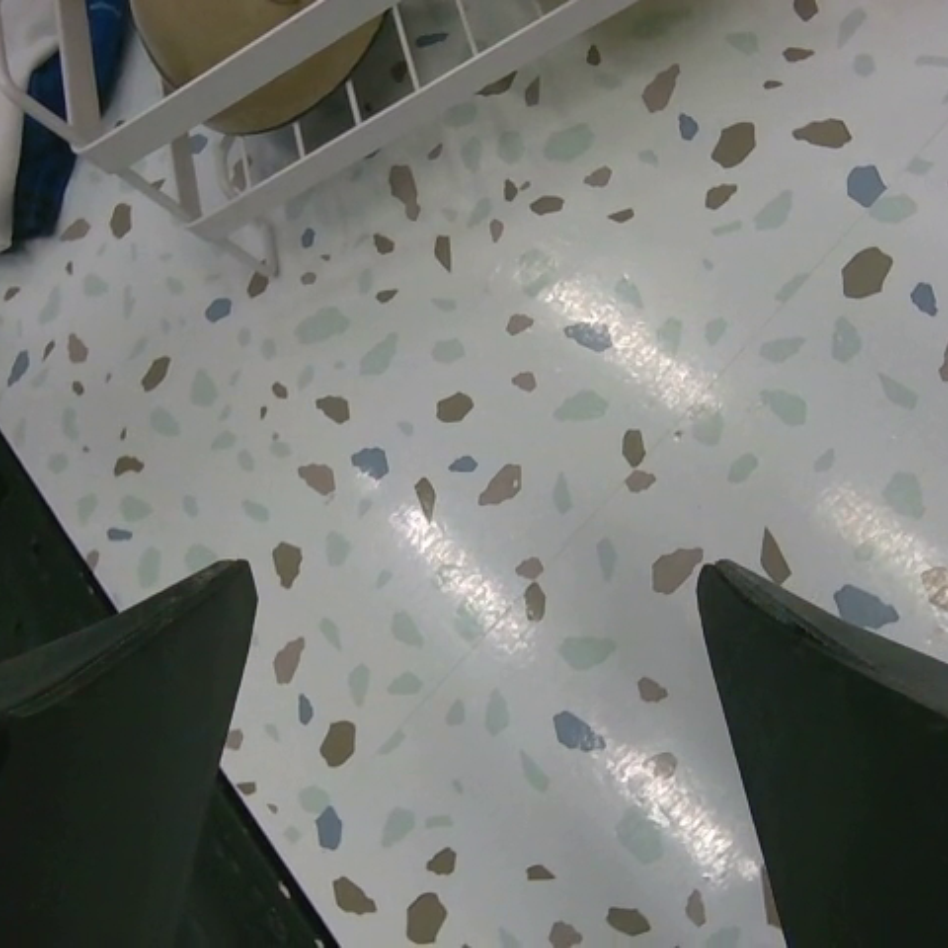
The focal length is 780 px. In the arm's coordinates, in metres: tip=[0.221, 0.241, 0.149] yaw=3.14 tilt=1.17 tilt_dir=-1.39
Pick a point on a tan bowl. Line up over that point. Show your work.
Tan bowl: pixel (190, 34)
Where the gripper would land: (630, 630)
Offset right in the image ≈ -0.131 m
Offset up in the image ≈ 0.215 m
Image right, in the arm's axes = (cos(yaw), sin(yaw)) = (cos(3.14), sin(3.14)) = (-1.000, 0.002)
Image up, in the arm's axes = (-sin(yaw), cos(yaw)) = (-0.002, -1.000)
Move = offset right * image right + offset up * image up = -0.131 * (-1.000, 0.002) + 0.215 * (-0.002, -1.000) = (0.131, -0.215) m
Goal = tip + move = (0.221, 0.241) + (0.131, -0.215) = (0.352, 0.026) m
Length of the move = sqrt(0.131^2 + (-0.215)^2) = 0.252 m
Lined up already (within 0.02 m)? 0.252 >= 0.02, so no
